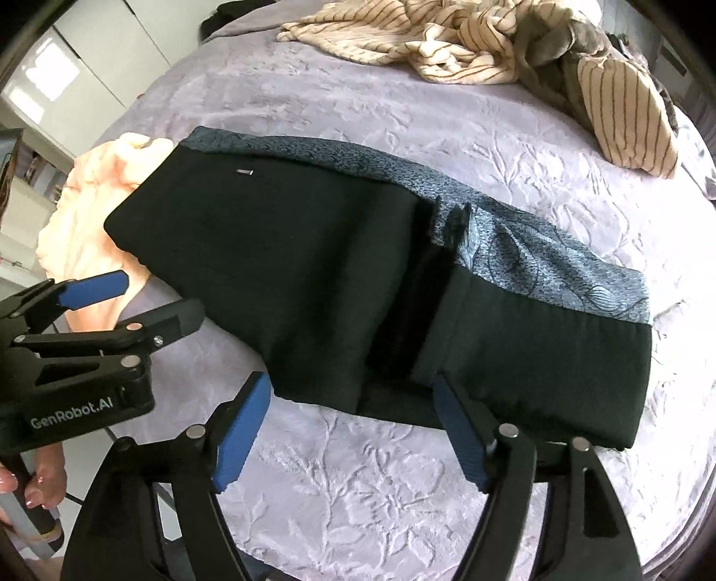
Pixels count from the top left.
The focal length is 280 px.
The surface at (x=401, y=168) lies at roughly 8.1 inches from the camera.
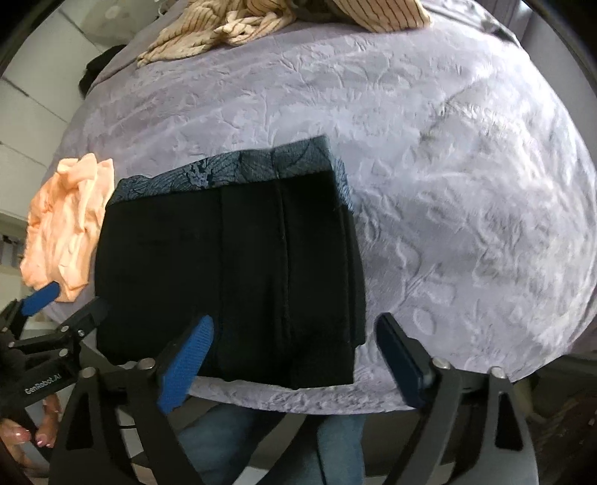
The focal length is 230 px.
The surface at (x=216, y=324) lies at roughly 6.1 inches from the camera.
